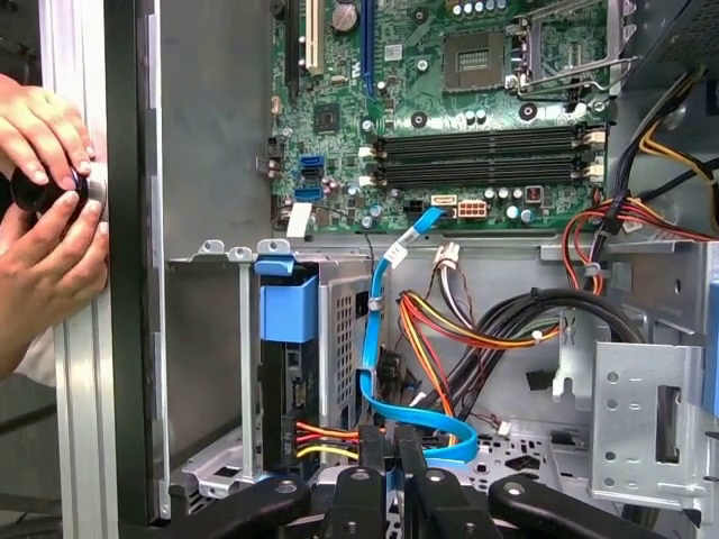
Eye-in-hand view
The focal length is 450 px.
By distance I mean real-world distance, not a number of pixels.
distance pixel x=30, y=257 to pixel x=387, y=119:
33 cm.
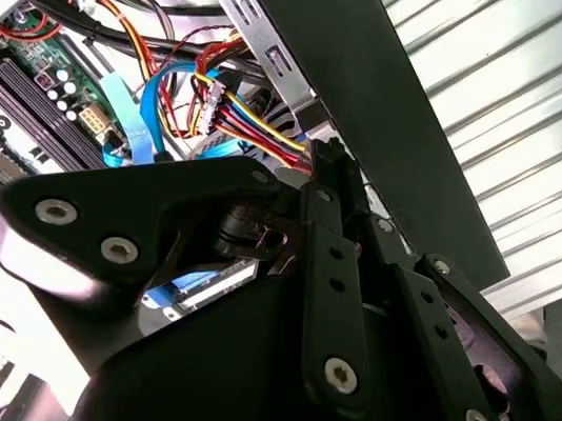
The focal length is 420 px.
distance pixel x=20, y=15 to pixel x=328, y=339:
32 cm.
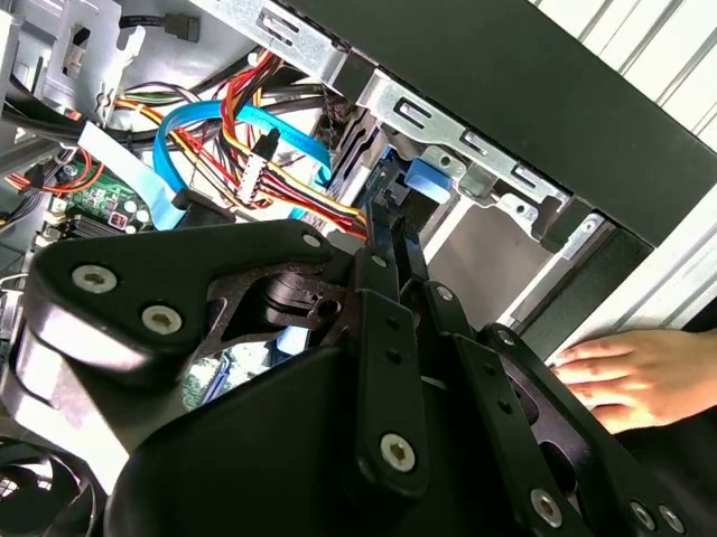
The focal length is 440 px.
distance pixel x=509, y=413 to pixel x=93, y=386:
7 cm.
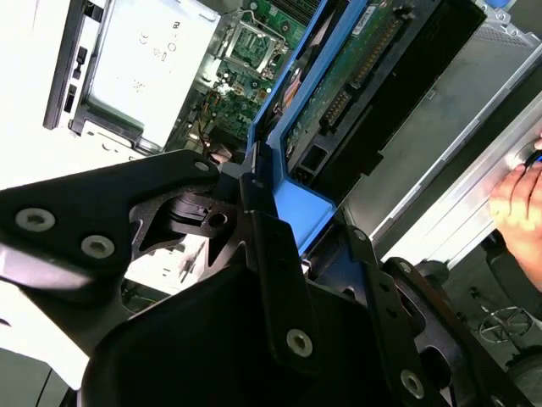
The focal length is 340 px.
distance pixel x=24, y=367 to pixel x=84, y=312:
137 cm.
